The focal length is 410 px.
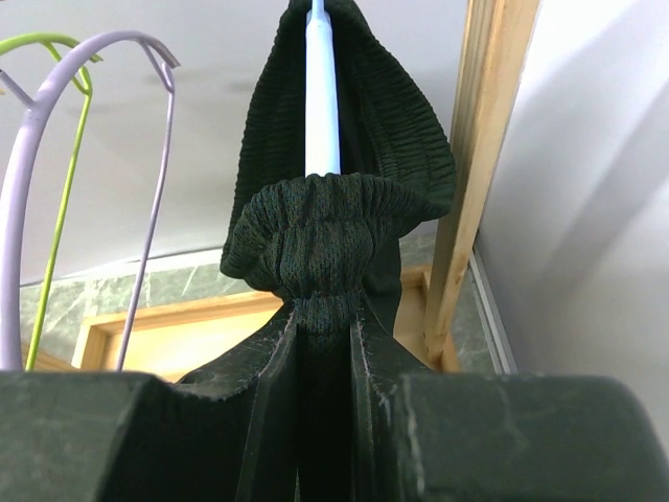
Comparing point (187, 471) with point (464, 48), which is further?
point (464, 48)

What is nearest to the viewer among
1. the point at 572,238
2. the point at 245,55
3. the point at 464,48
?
the point at 464,48

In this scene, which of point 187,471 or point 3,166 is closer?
point 187,471

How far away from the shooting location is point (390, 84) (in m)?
0.208

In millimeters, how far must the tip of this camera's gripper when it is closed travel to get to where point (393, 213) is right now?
40

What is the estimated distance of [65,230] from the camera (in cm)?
67.4

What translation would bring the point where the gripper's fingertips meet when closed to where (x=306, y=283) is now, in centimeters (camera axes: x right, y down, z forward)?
(-0.6, -0.8, -2.2)

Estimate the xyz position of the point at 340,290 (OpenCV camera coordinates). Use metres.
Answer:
(-0.001, 0.013, 0.129)

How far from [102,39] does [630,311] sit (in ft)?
1.496

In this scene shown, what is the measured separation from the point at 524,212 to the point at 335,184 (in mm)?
456

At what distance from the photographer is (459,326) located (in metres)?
0.635

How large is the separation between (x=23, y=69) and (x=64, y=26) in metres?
0.079

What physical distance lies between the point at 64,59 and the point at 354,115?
0.180 metres

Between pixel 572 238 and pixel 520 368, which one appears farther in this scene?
pixel 520 368

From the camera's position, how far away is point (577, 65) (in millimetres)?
364

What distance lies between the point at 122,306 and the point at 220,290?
17.9cm

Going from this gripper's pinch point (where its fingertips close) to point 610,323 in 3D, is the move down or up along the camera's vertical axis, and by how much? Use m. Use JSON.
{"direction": "down", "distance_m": 0.050}

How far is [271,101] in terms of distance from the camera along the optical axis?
215mm

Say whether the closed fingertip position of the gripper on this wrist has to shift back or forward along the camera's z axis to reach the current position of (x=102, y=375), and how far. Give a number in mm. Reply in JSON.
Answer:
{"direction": "back", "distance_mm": 115}

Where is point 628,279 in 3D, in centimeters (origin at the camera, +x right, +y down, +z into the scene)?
(23.6, 2.5, 33.6)

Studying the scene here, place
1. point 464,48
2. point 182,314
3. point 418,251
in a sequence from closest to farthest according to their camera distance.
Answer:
point 464,48 → point 182,314 → point 418,251

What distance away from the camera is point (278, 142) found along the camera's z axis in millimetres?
220

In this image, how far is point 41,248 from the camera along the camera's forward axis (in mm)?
704

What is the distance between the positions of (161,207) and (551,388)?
2.323 feet

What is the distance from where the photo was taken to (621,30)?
0.302 metres

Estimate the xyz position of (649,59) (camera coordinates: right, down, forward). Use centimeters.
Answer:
(21.1, -13.0, 27.9)

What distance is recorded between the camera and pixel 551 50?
40.4cm
